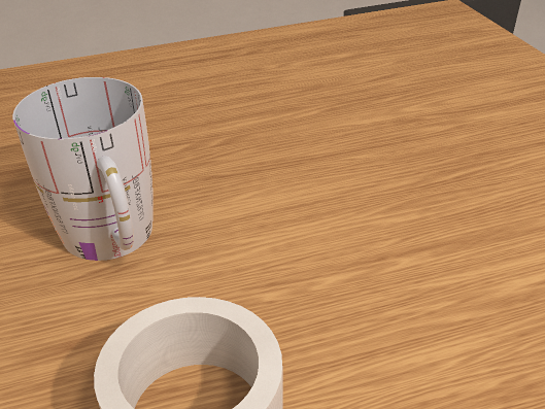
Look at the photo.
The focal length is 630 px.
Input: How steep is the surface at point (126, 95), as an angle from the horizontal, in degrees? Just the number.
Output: 90
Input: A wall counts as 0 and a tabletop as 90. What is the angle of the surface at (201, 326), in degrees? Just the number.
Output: 0
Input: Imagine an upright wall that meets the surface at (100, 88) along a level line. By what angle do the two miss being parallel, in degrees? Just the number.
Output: 0
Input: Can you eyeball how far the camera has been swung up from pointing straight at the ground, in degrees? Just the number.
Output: 53
